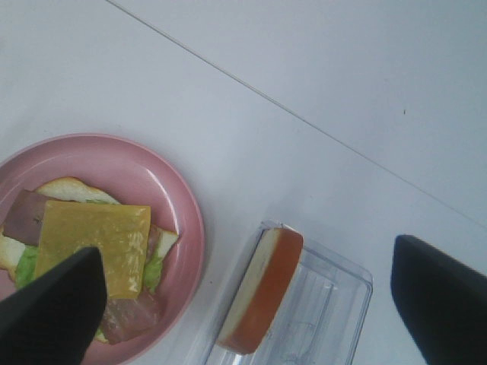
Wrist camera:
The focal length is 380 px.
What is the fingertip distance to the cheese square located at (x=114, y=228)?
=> about 239 millimetres
